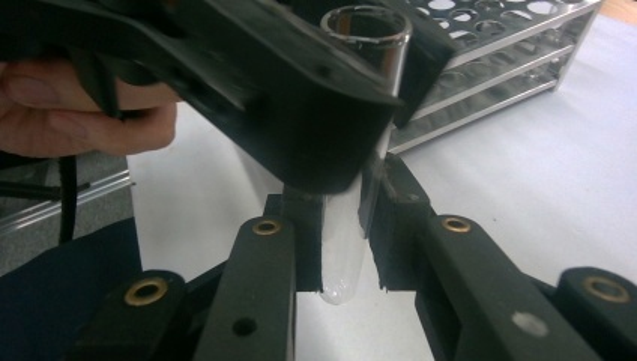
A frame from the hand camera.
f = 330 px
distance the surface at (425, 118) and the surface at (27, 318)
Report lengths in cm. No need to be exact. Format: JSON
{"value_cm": 32}
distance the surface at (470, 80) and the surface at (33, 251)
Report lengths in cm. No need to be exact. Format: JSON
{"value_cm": 133}
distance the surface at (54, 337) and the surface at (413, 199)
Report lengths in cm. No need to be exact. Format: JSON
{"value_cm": 27}
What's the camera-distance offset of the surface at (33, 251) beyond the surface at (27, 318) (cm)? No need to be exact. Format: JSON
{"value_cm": 80}
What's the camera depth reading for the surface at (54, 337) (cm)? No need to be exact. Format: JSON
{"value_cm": 22}
